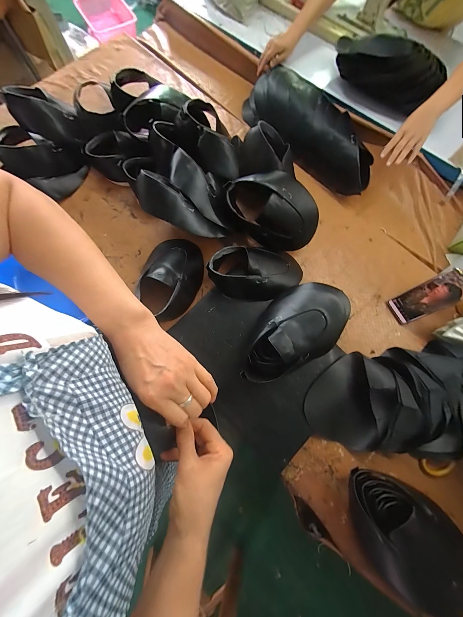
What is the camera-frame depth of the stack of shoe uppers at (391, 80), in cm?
71.3
